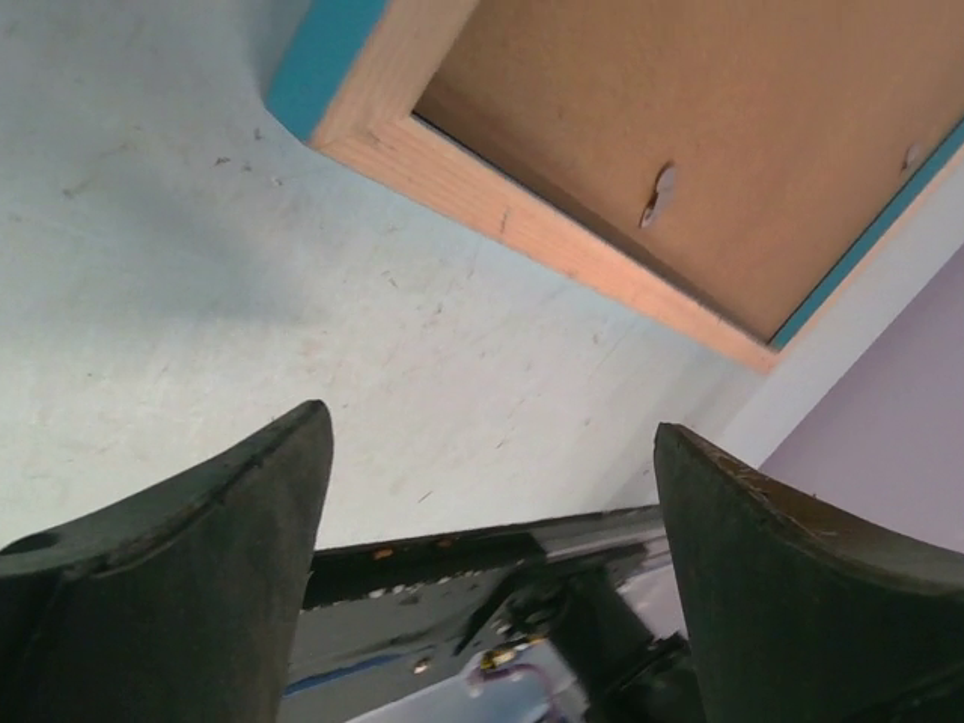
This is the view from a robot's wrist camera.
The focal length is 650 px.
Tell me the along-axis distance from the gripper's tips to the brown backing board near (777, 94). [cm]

12.9

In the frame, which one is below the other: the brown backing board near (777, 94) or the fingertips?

The fingertips

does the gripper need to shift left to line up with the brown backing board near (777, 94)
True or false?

False

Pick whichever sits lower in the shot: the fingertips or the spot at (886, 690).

The spot at (886, 690)

